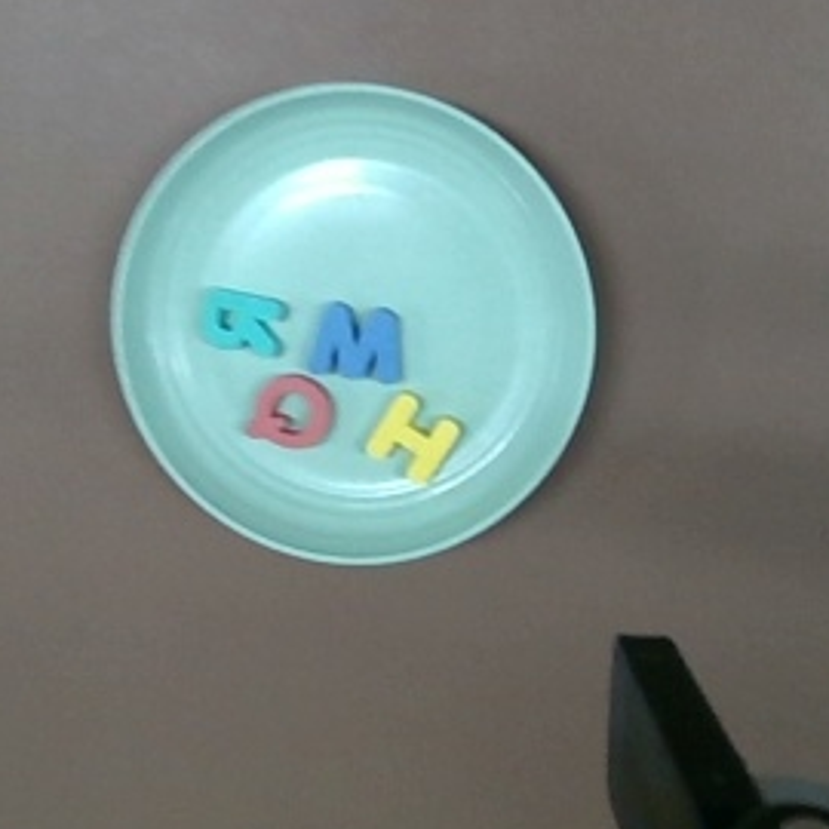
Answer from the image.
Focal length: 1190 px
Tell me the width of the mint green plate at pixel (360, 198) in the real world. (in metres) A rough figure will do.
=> 0.20
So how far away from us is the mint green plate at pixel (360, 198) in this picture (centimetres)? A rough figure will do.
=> 50
